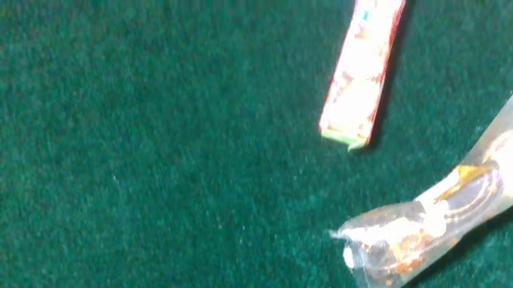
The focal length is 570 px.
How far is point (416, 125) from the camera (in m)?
0.339
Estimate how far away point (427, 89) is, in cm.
34.2
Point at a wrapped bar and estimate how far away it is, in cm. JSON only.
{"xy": [447, 205], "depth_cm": 28.8}
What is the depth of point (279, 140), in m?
0.340
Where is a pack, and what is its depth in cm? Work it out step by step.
Position in the image: (362, 70)
Edge pixels: (337, 65), (385, 77)
Span in the image = √((385 - 337)² + (77 - 65)²) = 49 px
Physical span ≈ 2.8 cm
Depth = focal length × physical span / span in the image = 570 × 2.8 / 49 = 32.6 cm
